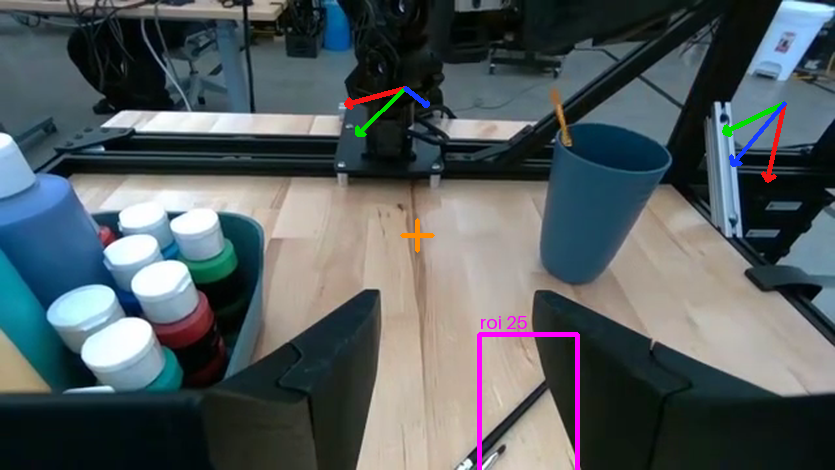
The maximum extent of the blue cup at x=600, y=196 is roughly 13.4 cm.
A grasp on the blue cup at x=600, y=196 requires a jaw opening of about 7.5 cm.
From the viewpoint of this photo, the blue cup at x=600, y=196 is 31.1 cm away.
